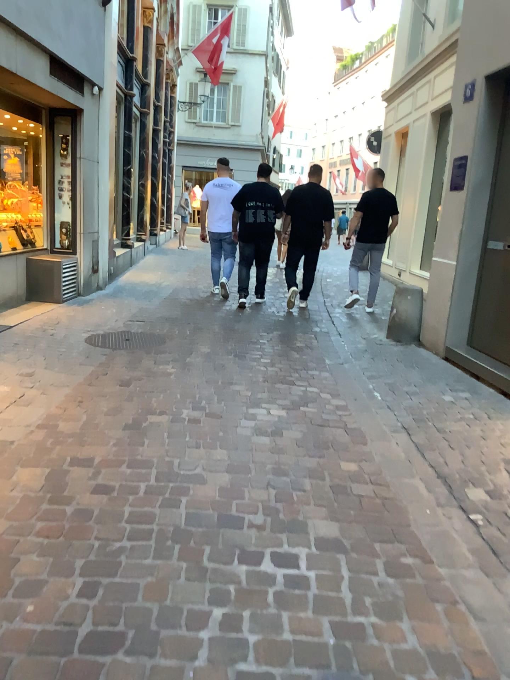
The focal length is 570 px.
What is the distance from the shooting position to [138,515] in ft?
7.38

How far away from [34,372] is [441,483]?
2803mm

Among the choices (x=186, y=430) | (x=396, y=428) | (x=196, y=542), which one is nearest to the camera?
(x=196, y=542)

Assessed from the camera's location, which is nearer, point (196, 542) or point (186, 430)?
point (196, 542)

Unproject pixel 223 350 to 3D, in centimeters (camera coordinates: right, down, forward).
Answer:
(-26, 15, 475)

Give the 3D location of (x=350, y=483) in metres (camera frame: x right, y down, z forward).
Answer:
(0.46, 0.71, 2.67)

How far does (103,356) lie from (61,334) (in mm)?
765

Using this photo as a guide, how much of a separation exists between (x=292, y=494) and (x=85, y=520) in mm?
886

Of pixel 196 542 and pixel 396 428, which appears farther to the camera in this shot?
pixel 396 428

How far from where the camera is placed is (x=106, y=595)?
1.77 metres

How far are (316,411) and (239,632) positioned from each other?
205cm

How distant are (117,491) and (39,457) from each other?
541mm

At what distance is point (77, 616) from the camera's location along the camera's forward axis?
1.68 m

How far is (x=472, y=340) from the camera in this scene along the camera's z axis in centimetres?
461

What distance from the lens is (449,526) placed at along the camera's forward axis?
233 cm

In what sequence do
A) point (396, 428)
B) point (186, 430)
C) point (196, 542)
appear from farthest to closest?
point (396, 428) > point (186, 430) > point (196, 542)

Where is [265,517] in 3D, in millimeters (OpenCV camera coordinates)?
(47, 755, 2303)

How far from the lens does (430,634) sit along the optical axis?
1.73 metres

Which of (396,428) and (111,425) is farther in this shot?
(396,428)

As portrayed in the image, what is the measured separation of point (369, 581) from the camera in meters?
1.96

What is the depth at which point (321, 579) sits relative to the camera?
1933 millimetres

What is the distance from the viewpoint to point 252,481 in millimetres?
2602

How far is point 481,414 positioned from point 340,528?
1885mm
